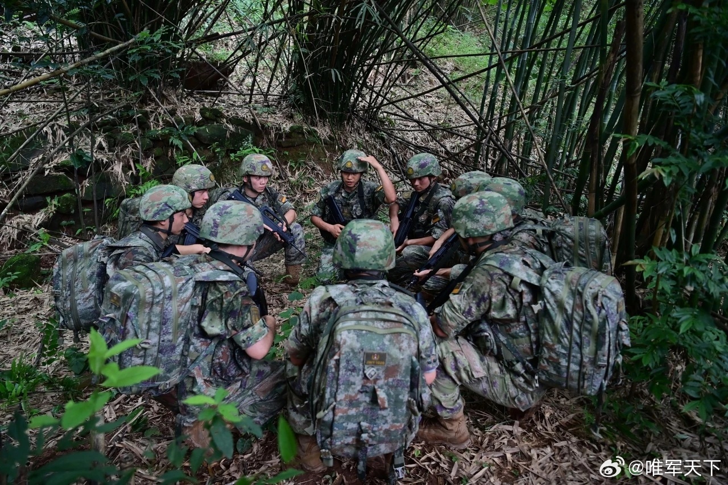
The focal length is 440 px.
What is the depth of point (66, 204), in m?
5.805
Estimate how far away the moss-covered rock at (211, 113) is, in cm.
685.5
